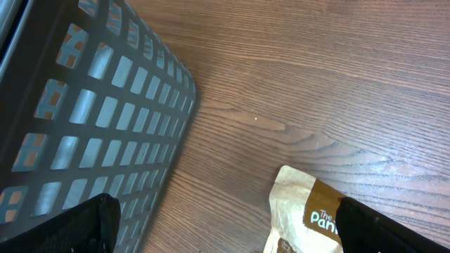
Q1. In which direction and by how much should the end effector translate sideways to align with the brown snack bag at <304, 199>?
[A] right 0.091 m
[B] left 0.091 m
A1. A

Q2. What horizontal-and-vertical displacement aligns the gripper with the grey plastic lattice basket at <99, 94>?
[A] left 0.097 m, up 0.017 m
[B] right 0.097 m, up 0.017 m
A2. A

